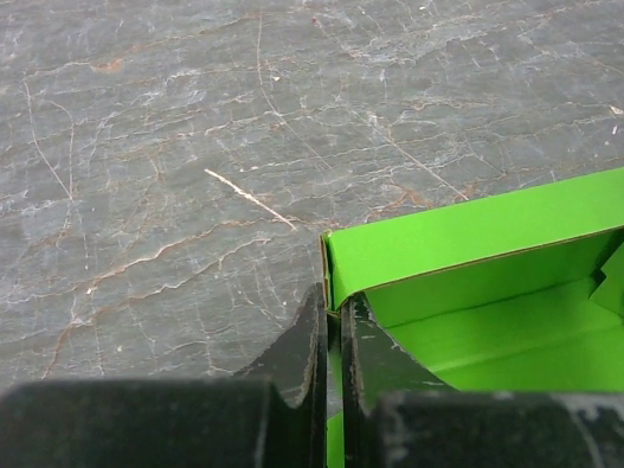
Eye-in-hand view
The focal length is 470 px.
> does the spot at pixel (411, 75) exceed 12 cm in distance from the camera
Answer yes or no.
yes
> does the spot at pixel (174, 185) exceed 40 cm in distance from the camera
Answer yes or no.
no
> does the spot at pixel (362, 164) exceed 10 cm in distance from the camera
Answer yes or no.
yes
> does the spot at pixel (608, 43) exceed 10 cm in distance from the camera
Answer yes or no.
yes
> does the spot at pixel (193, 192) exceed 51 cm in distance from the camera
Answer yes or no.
no
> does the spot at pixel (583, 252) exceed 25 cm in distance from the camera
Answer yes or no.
no
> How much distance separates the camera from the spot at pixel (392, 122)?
27.2 cm
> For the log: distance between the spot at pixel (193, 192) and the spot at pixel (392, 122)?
12.1 cm
